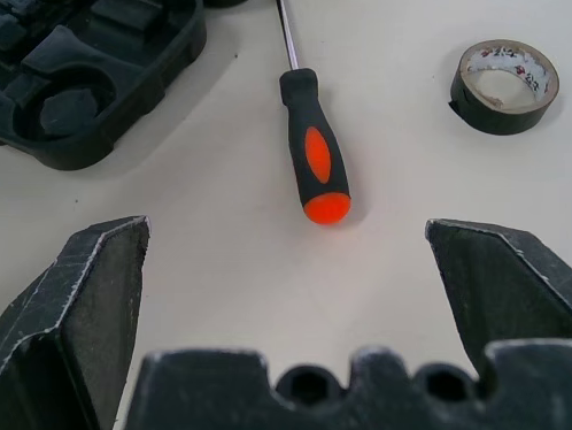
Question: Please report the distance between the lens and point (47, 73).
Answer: Roughly 10.1 inches from the viewpoint.

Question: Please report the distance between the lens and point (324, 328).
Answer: Roughly 8.2 inches from the viewpoint.

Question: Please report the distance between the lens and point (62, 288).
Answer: Roughly 2.5 inches from the viewpoint.

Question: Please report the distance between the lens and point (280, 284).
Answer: Roughly 8.6 inches from the viewpoint.

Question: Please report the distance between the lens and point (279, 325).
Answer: Roughly 8.2 inches from the viewpoint.

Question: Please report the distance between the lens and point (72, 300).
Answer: Roughly 2.4 inches from the viewpoint.

